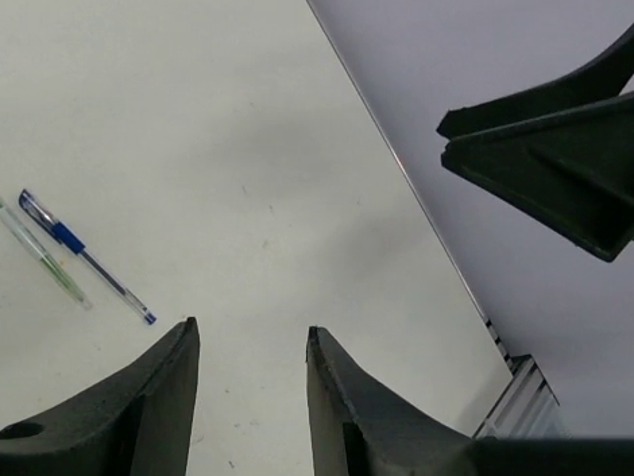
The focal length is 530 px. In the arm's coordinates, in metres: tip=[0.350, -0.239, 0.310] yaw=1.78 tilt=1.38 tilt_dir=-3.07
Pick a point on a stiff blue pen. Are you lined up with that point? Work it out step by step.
Stiff blue pen: pixel (29, 202)
Going straight down, the gripper lands at: (19, 446)
Gap right in the image: about -0.033 m
Gap up in the image: about 0.185 m
Image right, in the arm's axes = (cos(yaw), sin(yaw)) = (cos(1.78), sin(1.78)) = (-0.208, 0.978)
Image up, in the arm's axes = (-sin(yaw), cos(yaw)) = (-0.978, -0.208)
Move = gap right * image right + gap up * image up = -0.033 * (-0.208, 0.978) + 0.185 * (-0.978, -0.208) = (-0.174, -0.071) m
Goal = tip + move = (0.350, -0.239) + (-0.174, -0.071) = (0.176, -0.310) m
Distance to move = sqrt((-0.174)^2 + (-0.071)^2) = 0.188 m
Lined up (within 0.02 m)? 0.188 >= 0.02, so no
